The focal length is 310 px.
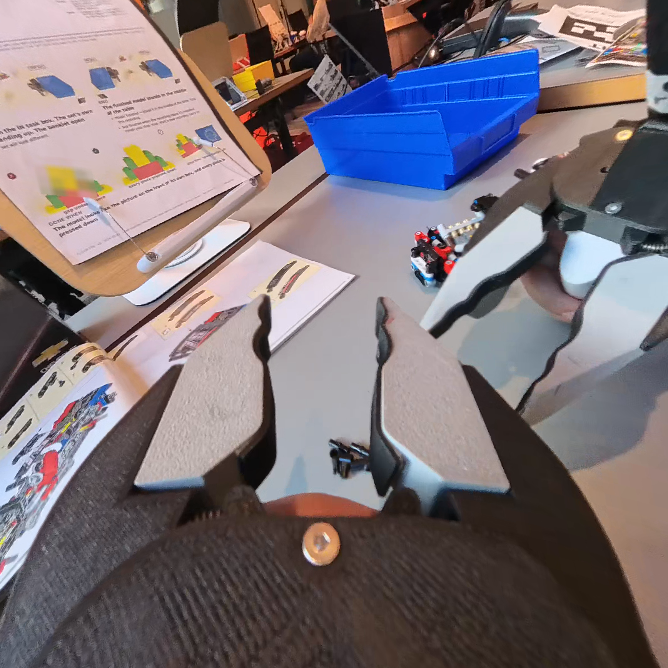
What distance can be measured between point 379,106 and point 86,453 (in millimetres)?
721

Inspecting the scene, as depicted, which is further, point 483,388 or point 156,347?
point 156,347

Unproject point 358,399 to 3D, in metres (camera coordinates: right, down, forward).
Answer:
(0.019, 0.052, 0.246)

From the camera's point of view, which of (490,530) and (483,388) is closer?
(490,530)

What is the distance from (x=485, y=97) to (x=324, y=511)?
0.622 metres

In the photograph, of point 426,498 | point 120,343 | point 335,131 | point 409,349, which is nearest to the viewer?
point 426,498

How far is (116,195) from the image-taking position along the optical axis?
1.164 ft

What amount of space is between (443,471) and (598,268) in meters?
0.168

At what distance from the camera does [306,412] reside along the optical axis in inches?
9.85

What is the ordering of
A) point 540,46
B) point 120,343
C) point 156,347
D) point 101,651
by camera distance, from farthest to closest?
point 540,46
point 120,343
point 156,347
point 101,651

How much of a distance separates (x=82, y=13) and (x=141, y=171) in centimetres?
21.3

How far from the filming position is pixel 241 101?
1.732 m

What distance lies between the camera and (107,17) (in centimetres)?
38.4

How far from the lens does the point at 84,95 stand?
35.1 centimetres

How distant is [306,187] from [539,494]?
612mm

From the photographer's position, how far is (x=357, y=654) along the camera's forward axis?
4.1 cm

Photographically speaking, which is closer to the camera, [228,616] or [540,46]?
[228,616]

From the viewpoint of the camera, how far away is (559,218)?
0.166 metres

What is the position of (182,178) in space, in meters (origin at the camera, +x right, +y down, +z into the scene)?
(-0.203, -0.208, 0.403)

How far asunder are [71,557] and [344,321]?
0.269m

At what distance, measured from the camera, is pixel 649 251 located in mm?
150

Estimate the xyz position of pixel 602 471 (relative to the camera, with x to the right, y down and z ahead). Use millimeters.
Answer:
(147, 75, 177)

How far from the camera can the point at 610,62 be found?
47.2 cm
